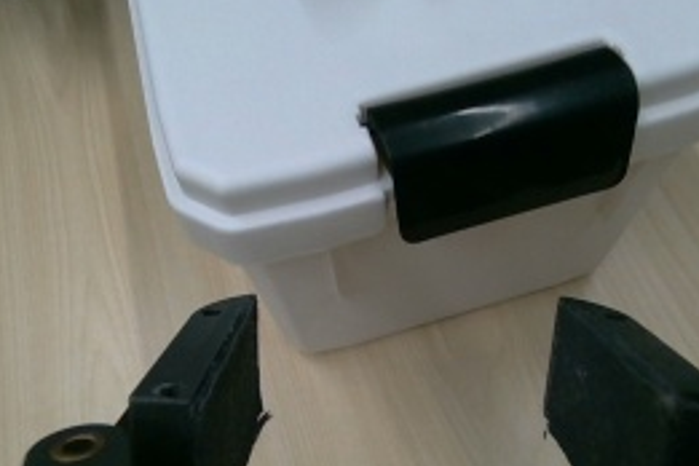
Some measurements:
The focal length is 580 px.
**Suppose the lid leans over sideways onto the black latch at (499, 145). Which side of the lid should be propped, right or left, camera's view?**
Right

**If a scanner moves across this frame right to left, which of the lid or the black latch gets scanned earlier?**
The black latch

